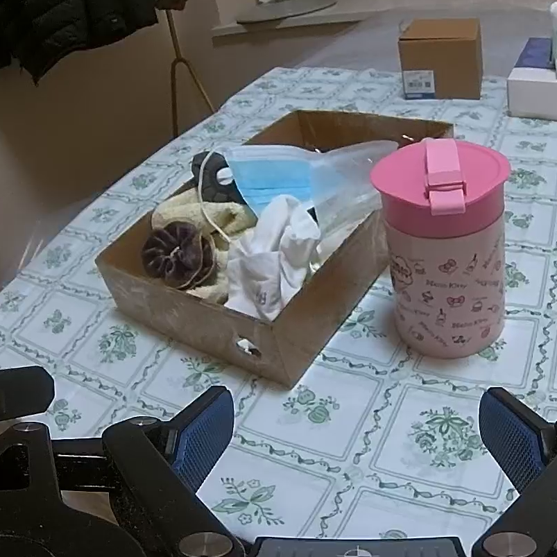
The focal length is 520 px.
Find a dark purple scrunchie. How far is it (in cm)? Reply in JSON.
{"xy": [176, 252], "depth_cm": 42.0}
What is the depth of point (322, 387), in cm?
36.8
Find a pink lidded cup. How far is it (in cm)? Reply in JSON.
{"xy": [445, 243], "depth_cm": 31.8}
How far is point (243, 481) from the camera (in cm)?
30.8
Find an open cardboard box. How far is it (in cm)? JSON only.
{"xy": [220, 327], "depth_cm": 36.5}
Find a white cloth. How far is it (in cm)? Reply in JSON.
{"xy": [275, 257], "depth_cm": 36.3}
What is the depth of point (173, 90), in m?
1.761
